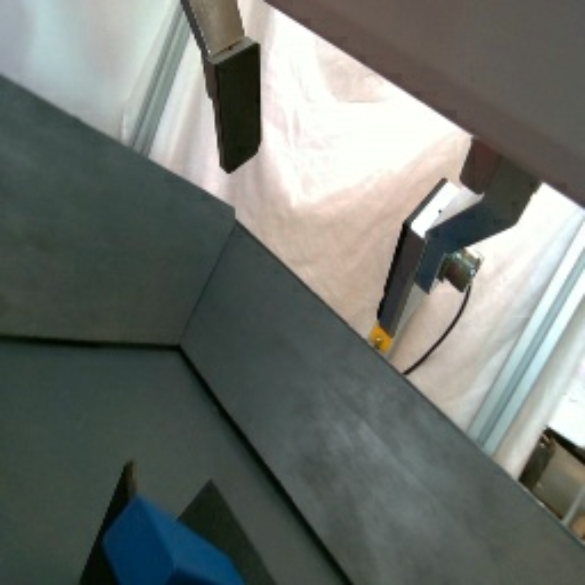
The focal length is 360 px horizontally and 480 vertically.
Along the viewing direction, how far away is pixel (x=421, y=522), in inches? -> 15.5
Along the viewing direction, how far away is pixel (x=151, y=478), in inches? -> 13.1
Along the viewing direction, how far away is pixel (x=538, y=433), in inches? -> 18.8
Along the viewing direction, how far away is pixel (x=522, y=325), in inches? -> 20.0
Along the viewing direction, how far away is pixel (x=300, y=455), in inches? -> 17.1
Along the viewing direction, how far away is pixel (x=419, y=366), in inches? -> 22.7
